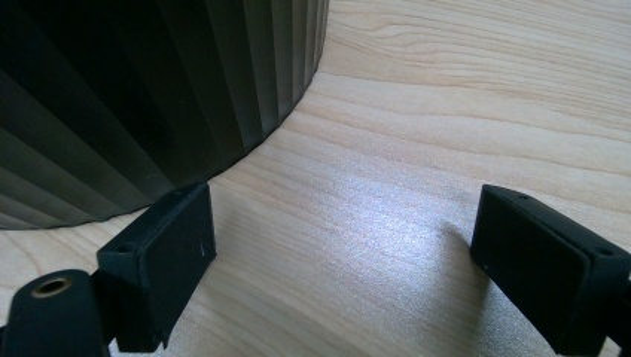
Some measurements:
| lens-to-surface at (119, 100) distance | 67 millimeters. |
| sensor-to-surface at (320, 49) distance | 136 millimeters. |
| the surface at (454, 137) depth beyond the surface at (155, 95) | 50 millimeters. |
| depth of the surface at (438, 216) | 106 millimeters. |
